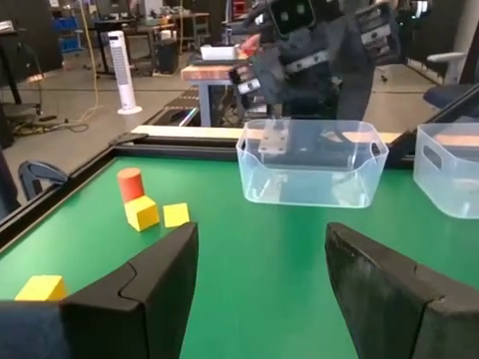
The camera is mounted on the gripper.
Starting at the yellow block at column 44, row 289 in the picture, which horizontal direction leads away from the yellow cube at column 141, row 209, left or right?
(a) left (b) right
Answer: (a) left
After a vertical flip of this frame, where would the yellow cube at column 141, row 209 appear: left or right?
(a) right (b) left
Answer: (b) left
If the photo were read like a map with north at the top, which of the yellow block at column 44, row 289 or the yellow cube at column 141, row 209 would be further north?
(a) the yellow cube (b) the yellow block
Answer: (a) the yellow cube
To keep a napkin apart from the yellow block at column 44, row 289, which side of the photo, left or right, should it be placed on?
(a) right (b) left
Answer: (a) right
